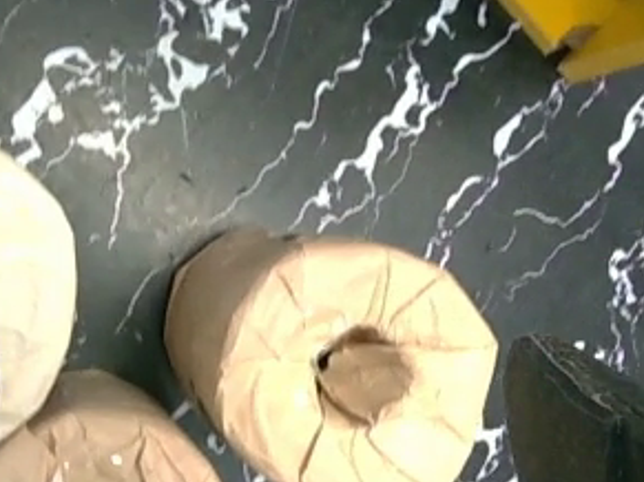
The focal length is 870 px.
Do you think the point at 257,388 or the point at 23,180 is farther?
the point at 257,388

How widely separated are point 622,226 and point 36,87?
12.59 inches

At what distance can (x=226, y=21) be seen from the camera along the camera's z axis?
413 mm

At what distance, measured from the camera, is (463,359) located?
322mm

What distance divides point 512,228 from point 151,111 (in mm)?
199

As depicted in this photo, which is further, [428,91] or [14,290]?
[428,91]

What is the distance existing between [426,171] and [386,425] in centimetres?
17.1

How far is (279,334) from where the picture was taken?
300 mm

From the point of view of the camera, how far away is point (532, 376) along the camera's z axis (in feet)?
0.440

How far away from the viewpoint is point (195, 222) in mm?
407

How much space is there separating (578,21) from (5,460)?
1.180 ft

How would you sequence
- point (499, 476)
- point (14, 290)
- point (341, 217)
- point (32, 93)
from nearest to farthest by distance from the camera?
point (14, 290) < point (32, 93) < point (341, 217) < point (499, 476)

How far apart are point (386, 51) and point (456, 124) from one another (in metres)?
0.053

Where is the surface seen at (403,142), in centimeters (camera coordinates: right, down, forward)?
(4.1, -5.0, 44.5)

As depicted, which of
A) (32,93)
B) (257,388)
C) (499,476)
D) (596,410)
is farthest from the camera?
(499,476)

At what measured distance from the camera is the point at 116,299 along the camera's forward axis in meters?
0.394

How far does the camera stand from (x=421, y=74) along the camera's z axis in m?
0.448

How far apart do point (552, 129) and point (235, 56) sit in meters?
0.179

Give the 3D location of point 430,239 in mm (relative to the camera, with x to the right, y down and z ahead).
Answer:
(55, 0, 450)

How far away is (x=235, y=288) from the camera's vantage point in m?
0.310

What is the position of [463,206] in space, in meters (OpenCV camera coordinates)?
(0.073, -0.018, 0.457)

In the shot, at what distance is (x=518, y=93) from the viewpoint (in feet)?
1.538
